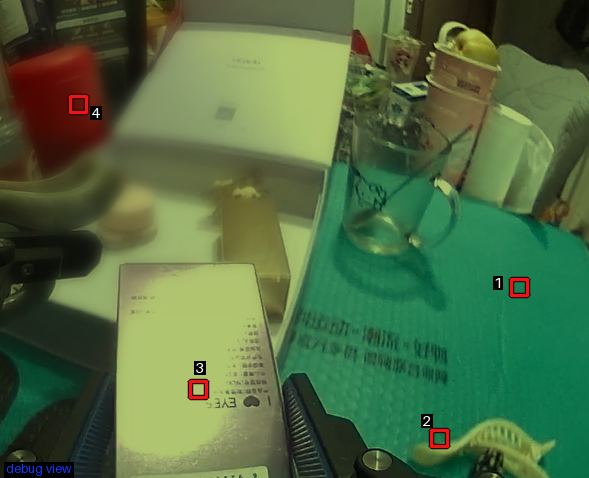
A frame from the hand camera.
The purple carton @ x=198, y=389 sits 0.105 m from the camera.
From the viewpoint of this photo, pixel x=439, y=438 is 0.222 m away.
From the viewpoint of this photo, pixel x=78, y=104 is 0.340 m away.
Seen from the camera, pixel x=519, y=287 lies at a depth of 0.350 m.
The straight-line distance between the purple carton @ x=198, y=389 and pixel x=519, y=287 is 0.349 m.
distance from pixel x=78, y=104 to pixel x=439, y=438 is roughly 0.415 m
